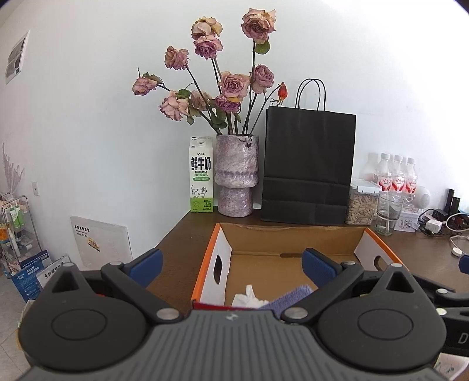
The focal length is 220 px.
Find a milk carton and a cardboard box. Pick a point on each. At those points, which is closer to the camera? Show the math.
Milk carton: at (201, 148), depth ≈ 63.7 cm
Cardboard box: at (263, 257), depth ≈ 44.8 cm
Depths: 44.8 < 63.7
Closer to the camera: cardboard box
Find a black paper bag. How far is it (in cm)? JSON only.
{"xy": [310, 146], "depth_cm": 57.0}
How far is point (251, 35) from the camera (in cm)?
35.9
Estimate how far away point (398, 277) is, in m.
0.07
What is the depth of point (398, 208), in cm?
51.3
